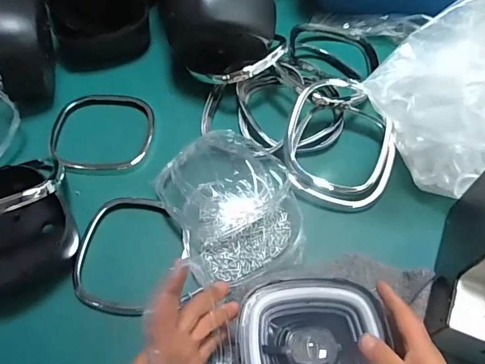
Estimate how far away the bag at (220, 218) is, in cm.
53.5
